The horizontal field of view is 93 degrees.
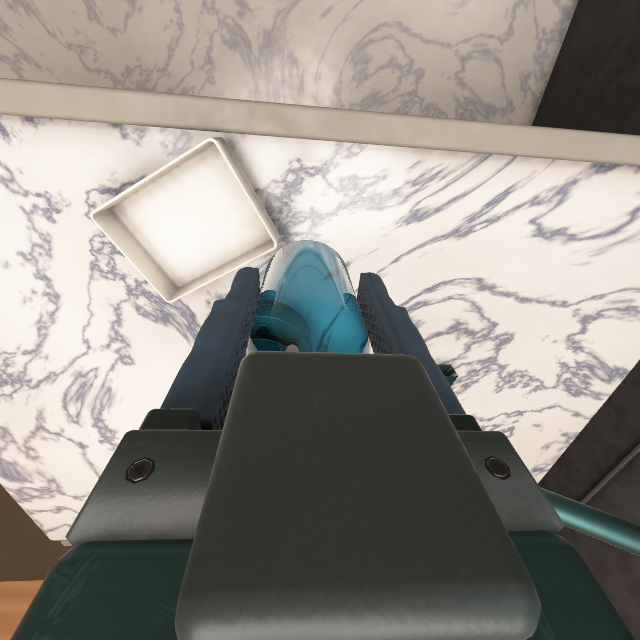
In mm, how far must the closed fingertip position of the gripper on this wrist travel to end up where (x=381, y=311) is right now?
52

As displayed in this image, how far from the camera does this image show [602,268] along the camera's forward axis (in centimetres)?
45.5

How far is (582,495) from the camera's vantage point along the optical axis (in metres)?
0.798

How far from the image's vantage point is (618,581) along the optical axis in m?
0.705

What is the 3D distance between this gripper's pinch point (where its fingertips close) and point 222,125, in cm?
25.2

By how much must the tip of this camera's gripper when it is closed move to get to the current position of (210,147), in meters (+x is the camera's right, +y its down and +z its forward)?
(-0.118, -0.175, 0.173)

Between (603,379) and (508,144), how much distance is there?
525 millimetres

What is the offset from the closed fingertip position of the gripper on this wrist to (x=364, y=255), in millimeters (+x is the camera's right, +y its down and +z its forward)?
(68, -71, 256)

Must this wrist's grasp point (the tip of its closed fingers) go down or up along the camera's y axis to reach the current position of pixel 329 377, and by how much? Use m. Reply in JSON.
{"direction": "down", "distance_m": 0.029}

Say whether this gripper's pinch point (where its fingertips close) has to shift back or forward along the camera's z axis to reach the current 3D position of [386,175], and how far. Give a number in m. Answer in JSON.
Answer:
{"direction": "forward", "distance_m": 0.202}

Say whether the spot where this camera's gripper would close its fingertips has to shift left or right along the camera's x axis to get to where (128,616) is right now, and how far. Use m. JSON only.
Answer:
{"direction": "left", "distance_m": 0.018}

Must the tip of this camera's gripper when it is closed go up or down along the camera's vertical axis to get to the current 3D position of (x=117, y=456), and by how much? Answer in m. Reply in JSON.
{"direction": "down", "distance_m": 0.045}

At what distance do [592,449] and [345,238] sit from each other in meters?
0.882

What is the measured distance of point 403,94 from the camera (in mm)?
957

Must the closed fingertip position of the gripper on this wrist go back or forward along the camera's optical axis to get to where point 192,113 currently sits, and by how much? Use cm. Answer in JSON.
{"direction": "forward", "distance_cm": 13.9}

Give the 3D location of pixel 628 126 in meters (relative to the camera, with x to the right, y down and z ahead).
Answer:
(0.733, -0.459, 0.714)

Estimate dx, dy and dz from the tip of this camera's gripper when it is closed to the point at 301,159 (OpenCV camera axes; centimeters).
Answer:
(-1.6, -17.0, 18.8)

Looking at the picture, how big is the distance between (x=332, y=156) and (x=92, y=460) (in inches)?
29.58

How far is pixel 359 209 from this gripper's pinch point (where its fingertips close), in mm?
260

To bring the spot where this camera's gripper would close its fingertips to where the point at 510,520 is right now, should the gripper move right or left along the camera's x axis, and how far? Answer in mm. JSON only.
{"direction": "right", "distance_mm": 38}
